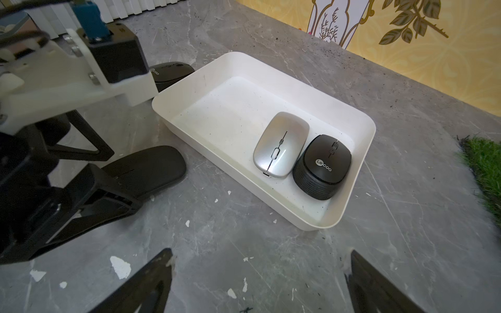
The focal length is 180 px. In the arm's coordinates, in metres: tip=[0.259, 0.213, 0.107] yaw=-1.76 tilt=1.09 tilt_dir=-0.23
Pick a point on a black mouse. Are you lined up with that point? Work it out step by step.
Black mouse: at (324, 162)
Where the gripper would land if lowered vertically: (245, 274)
Error right in the picture ≈ 0.091 m
Error up in the picture ≈ 0.107 m
Picture right, in the arm's axes = (cos(yaw), sin(yaw)) = (cos(-1.76), sin(-1.76)) = (-0.188, -0.982)
Picture up, in the arm's axes = (-sin(yaw), cos(yaw)) = (0.982, -0.188)
Move = error right × picture right + error up × picture up = 0.091 × (-0.188, -0.982) + 0.107 × (0.982, -0.188) = (0.088, -0.109) m
Goal = tip + move = (0.259, 0.213) + (0.088, -0.109) = (0.347, 0.104) m
Length of the move = √(0.088² + (-0.109)²) = 0.140 m
Lined up (within 0.02 m)? 0.140 ≥ 0.02, so no
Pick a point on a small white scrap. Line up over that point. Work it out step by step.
Small white scrap: at (120, 265)
Where the gripper would land if lowered vertically: (245, 274)
Error right in the picture ≈ -0.121 m
Error up in the picture ≈ 0.004 m
Picture right, in the arm's axes = (cos(yaw), sin(yaw)) = (cos(-1.76), sin(-1.76)) = (-0.188, -0.982)
Picture up, in the arm's axes = (-sin(yaw), cos(yaw)) = (0.982, -0.188)
Move = error right × picture right + error up × picture up = -0.121 × (-0.188, -0.982) + 0.004 × (0.982, -0.188) = (0.027, 0.118) m
Goal = tip + move = (0.259, 0.213) + (0.027, 0.118) = (0.286, 0.331) m
Length of the move = √(0.027² + 0.118²) = 0.121 m
Lined up to begin with (within 0.02 m)? 0.121 ≥ 0.02, so no
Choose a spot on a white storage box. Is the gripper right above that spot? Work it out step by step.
White storage box: at (220, 107)
Where the gripper would land if lowered vertically: (245, 274)
Error right in the picture ≈ -0.051 m
Error up in the picture ≈ 0.230 m
Picture right, in the arm's axes = (cos(yaw), sin(yaw)) = (cos(-1.76), sin(-1.76)) = (-0.188, -0.982)
Picture up, in the arm's axes = (-sin(yaw), cos(yaw)) = (0.982, -0.188)
Move = error right × picture right + error up × picture up = -0.051 × (-0.188, -0.982) + 0.230 × (0.982, -0.188) = (0.235, 0.007) m
Goal = tip + move = (0.259, 0.213) + (0.235, 0.007) = (0.494, 0.220) m
Length of the move = √(0.235² + 0.007²) = 0.235 m
Lined up (within 0.02 m)? 0.235 ≥ 0.02, so no
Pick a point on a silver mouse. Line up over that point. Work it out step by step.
Silver mouse: at (280, 144)
Where the gripper would land if lowered vertically: (245, 274)
Error right in the picture ≈ 0.043 m
Error up in the picture ≈ 0.139 m
Picture right, in the arm's axes = (cos(yaw), sin(yaw)) = (cos(-1.76), sin(-1.76)) = (-0.188, -0.982)
Picture up, in the arm's axes = (-sin(yaw), cos(yaw)) = (0.982, -0.188)
Move = error right × picture right + error up × picture up = 0.043 × (-0.188, -0.982) + 0.139 × (0.982, -0.188) = (0.128, -0.068) m
Goal = tip + move = (0.259, 0.213) + (0.128, -0.068) = (0.387, 0.145) m
Length of the move = √(0.128² + (-0.068)²) = 0.145 m
Lined up to begin with (within 0.02 m)? 0.145 ≥ 0.02, so no
